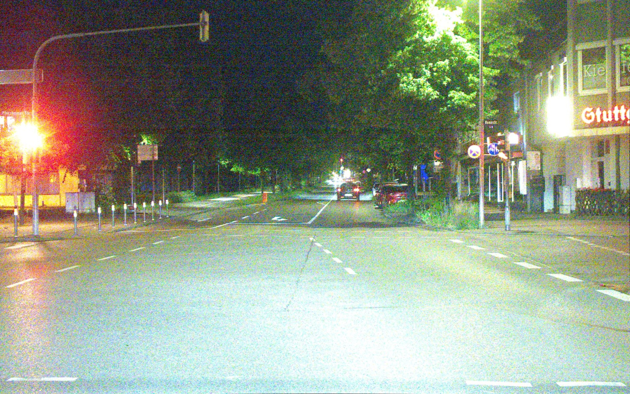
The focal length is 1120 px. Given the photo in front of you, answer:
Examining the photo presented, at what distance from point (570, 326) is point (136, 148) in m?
49.6

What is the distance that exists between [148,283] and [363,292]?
3297 millimetres

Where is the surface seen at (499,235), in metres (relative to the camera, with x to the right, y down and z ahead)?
(5.50, 1.24, 33.14)

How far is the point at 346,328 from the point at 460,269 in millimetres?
9091

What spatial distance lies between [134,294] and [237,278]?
2.70 m

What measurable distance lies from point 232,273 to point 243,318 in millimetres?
6460

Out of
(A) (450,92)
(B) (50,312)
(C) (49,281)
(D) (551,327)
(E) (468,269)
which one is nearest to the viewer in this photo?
(D) (551,327)

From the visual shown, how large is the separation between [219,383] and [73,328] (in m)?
3.53

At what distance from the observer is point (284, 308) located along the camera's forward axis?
1348 cm

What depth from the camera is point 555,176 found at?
51270 millimetres

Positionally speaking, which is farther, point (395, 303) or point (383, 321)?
point (395, 303)

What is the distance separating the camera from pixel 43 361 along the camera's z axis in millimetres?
9627

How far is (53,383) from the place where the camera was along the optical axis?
840 centimetres

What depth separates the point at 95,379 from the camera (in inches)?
342

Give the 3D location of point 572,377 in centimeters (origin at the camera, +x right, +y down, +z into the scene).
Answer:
(206, 145, 893)

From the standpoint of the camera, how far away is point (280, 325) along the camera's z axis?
1181 cm

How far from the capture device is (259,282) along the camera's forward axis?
17.1 metres

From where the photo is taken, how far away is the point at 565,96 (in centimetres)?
4537

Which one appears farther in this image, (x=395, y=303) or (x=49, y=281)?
(x=49, y=281)

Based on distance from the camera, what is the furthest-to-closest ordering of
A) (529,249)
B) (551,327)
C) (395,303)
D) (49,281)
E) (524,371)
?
(529,249) > (49,281) > (395,303) > (551,327) > (524,371)

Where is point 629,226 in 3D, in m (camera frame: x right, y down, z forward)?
(9.72, 1.02, 34.53)

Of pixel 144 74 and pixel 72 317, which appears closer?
pixel 72 317

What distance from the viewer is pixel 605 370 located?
30.5 feet
